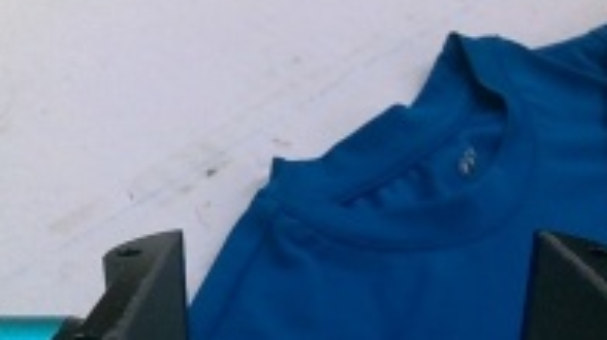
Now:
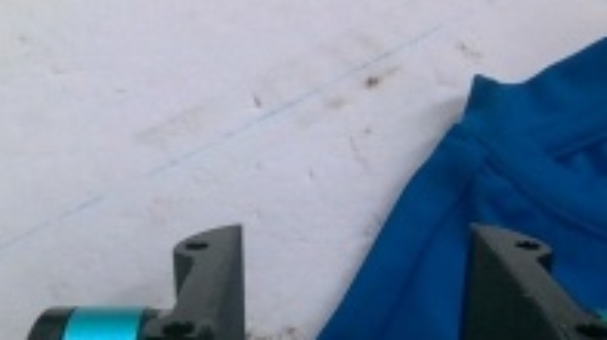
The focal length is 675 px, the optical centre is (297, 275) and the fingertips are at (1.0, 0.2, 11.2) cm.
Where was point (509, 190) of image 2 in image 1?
[298, 225]
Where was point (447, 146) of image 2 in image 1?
[254, 204]
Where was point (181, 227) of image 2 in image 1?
[82, 278]
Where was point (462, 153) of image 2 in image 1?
[262, 206]
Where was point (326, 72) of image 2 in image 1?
[178, 170]
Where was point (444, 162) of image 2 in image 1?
[253, 214]
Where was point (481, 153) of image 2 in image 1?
[274, 204]
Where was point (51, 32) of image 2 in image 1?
out of view
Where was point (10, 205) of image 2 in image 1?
out of view
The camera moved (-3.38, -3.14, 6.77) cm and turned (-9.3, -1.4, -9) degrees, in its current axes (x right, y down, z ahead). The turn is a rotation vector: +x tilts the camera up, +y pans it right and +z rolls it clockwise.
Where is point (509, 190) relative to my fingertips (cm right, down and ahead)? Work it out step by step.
Same point in image 1: (298, 225)
Lens distortion: small
Without the rotation = (298, 225) rotated by (9.3, 1.4, 9) degrees = (331, 115)
Disparity in x = 331 - 509 = -178 px
Pixels from centre = 331 - 297 = 34 px
Depth = (focal length * move right - pixels from centre * move ahead) / disparity = (675 * (-3.38) - 34 * 6.77) / (-178) = (-2281.5 - 230.18) / (-178) = -2511.68 / (-178) = 14.1 cm
Right of the camera = (x - centre x) * depth / focal length = (509 - 297) * 14.1 / 675 = 4.4 cm
Down from the camera = (y - centre y) * depth / focal length = (190 - 275) * 14.1 / 675 = -1.8 cm
From the fingertips = (right, down, depth) - fingertips = (4.4, -1.8, 14.1) - (1.0, 0.2, 11.2) = (3.4, -2.0, 2.9) cm
Would the fingertips close on that exact spot? no
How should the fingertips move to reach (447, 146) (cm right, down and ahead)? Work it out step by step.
Same point in image 1: (254, 204)
Lens distortion: small
Without the rotation = (254, 204) rotated by (9.3, 1.4, 9) degrees = (290, 86)
Disparity in x = 290 - 447 = -157 px
Pixels from centre = 290 - 297 = -7 px
Depth = (focal length * move right - pixels from centre * move ahead) / disparity = (675 * (-3.38) - (-7) * 6.77) / (-157) = (-2281.5 - (-47.39)) / (-157) = -2234.11 / (-157) = 14.2 cm
Right of the camera = (x - centre x) * depth / focal length = (447 - 297) * 14.2 / 675 = 3.2 cm
Down from the camera = (y - centre y) * depth / focal length = (146 - 275) * 14.2 / 675 = -2.7 cm
From the fingertips = (right, down, depth) - fingertips = (3.2, -2.7, 14.2) - (1.0, 0.2, 11.2) = (2.2, -2.9, 3.0) cm
Would the fingertips close on that exact spot? no
